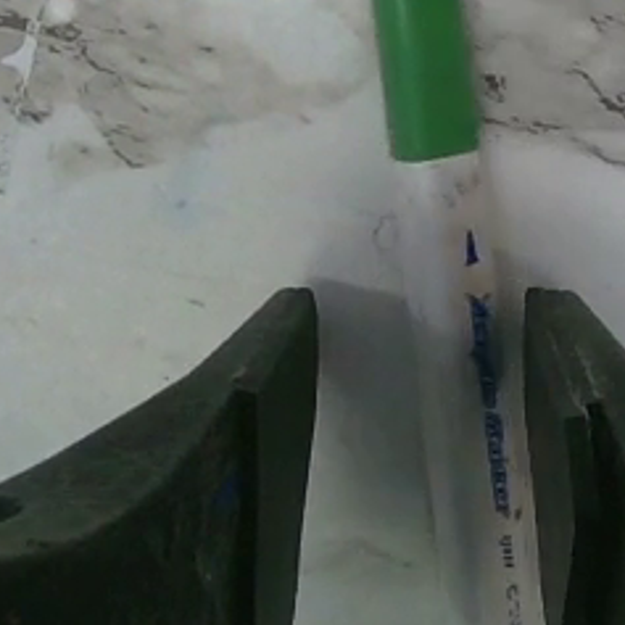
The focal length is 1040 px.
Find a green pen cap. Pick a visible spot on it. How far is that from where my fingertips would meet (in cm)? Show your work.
Where the fingertips would meet: at (421, 309), depth ≈ 14.9 cm
Green pen cap: at (425, 72), depth ≈ 13.9 cm
Forward = object depth − fingertip depth = 13.9 − 14.9 = -1.0 cm
Right of the fingertips ≈ 0.1 cm
Down from the fingertips ≈ -3.3 cm
Straight-line distance = √(forward² + right² + down²) = √((-1.0)² + 0.1² + (-3.3)²) = 3.4 cm
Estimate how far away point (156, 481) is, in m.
0.081
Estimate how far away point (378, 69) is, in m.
0.147
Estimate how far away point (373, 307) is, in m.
0.153
